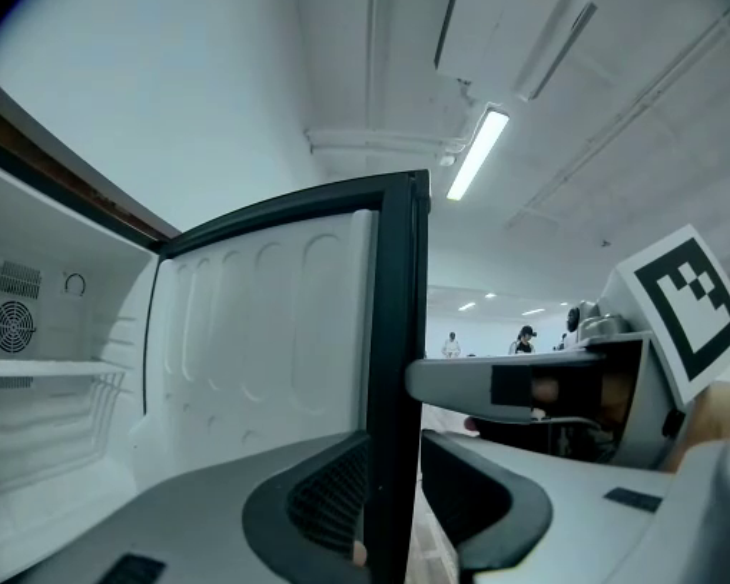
Q: Depth estimate for the spot at (570, 172), please. (Unit: metres) Leave out the unit.
A: 1.83
Q: Estimate depth: the spot at (493, 264). (Unit: metres) Leave out the unit.
A: 3.21
Q: How far back from the spot at (541, 158) is the spot at (578, 266) along the optical axis? (Unit: metres) Leave out the unit.
A: 1.16
